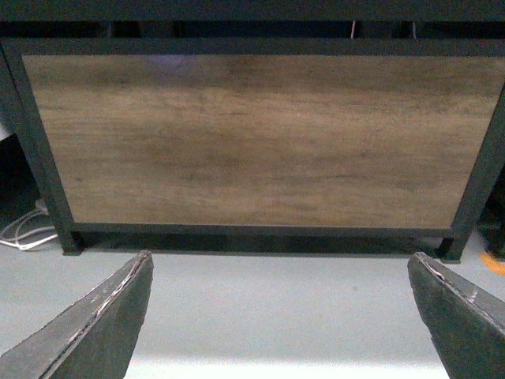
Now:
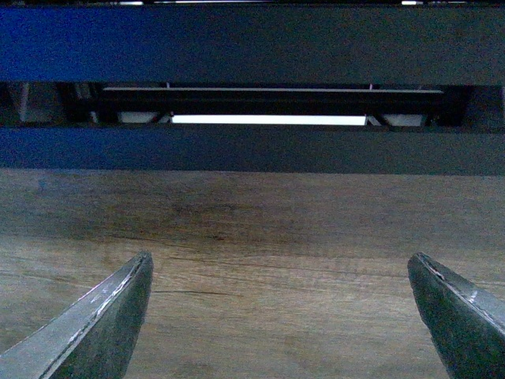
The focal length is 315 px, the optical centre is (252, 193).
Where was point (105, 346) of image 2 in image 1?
on the gripper
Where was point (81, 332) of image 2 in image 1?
on the gripper
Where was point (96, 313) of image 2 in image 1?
on the gripper
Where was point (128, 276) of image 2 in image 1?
on the gripper
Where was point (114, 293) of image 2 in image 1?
on the gripper
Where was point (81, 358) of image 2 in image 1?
on the gripper
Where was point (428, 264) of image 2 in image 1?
on the gripper
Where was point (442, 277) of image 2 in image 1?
on the gripper
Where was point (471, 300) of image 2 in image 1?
on the gripper
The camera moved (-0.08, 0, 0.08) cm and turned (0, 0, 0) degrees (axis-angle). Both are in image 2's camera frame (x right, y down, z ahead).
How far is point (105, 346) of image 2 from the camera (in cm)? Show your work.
In image 1: it moves with the camera, so can't triangulate
Depth ≈ 7.3 cm
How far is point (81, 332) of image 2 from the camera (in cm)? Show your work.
In image 1: it moves with the camera, so can't triangulate
Depth ≈ 6.5 cm
